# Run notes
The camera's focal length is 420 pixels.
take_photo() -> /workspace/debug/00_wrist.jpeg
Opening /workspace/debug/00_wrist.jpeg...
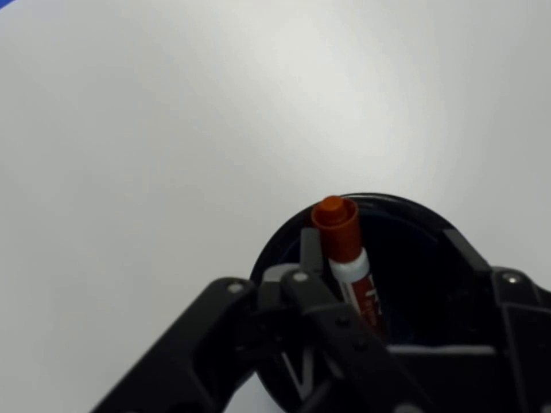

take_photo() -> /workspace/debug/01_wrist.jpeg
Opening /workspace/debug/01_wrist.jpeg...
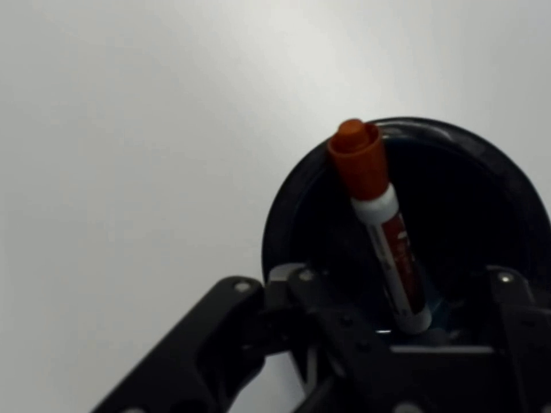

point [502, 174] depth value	14.2 centimeters
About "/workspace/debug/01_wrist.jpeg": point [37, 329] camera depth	25.0 centimeters
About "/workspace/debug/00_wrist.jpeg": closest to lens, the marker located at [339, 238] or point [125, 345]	the marker located at [339, 238]
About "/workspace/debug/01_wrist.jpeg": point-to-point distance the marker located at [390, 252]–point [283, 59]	16.3 centimeters
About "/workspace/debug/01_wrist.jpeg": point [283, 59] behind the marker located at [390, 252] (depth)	11.9 centimeters
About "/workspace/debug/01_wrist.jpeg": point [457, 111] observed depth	24.4 centimeters
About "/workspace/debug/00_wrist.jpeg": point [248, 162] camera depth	28.3 centimeters
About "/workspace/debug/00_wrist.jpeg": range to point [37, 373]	27.6 centimeters
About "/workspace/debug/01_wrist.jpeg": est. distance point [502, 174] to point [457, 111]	11.5 centimeters
